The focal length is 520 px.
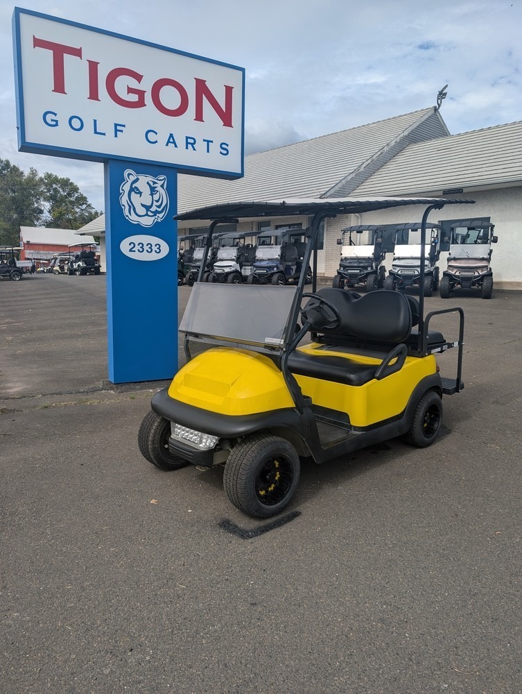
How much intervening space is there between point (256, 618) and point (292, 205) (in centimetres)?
228

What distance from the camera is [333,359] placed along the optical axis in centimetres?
427

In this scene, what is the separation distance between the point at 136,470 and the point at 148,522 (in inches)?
29.9

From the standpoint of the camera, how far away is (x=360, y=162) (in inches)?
877

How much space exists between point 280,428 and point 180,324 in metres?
1.28

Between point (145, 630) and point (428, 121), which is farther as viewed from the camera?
point (428, 121)

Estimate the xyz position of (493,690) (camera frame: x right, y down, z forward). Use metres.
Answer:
(0.86, 1.26, 1.90)

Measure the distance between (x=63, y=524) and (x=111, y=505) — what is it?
1.04 feet

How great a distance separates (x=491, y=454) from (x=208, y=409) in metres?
2.43

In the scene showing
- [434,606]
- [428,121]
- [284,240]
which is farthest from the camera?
[428,121]

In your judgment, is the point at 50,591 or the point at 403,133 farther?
the point at 403,133

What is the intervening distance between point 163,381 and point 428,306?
32.0 feet

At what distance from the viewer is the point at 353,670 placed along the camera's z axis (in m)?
2.00

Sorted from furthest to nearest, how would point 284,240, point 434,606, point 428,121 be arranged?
point 428,121 → point 284,240 → point 434,606

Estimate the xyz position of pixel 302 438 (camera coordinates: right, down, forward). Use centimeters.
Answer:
(26, 58, 326)

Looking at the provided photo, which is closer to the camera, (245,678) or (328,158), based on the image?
(245,678)

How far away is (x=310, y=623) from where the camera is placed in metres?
2.26

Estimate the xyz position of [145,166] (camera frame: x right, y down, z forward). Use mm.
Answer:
(-1333, -2083, 5980)

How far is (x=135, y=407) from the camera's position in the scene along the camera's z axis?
5.40 metres

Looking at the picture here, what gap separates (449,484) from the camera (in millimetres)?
3617

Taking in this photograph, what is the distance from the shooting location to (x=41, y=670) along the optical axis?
198cm

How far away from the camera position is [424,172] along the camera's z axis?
1955cm

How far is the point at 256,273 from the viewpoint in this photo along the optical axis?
19500 millimetres
